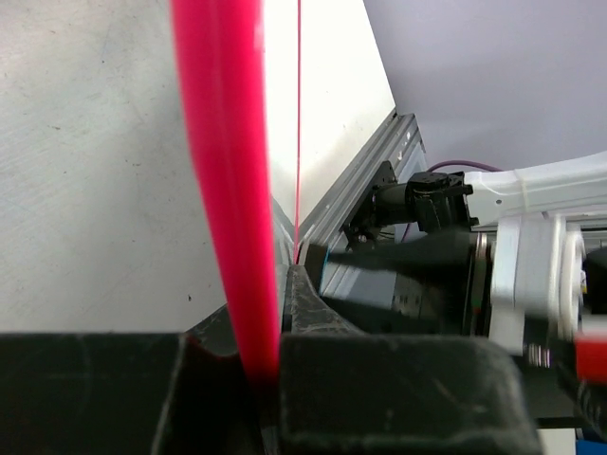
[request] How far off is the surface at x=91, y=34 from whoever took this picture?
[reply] Approximately 26.1 centimetres
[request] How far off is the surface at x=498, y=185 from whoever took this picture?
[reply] Approximately 46.2 centimetres
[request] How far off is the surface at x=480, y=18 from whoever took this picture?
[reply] Approximately 62.4 centimetres
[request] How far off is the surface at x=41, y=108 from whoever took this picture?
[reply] Approximately 23.3 centimetres
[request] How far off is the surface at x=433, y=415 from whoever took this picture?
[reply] Approximately 3.0 centimetres
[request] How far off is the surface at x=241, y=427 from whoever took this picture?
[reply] Approximately 6.7 centimetres
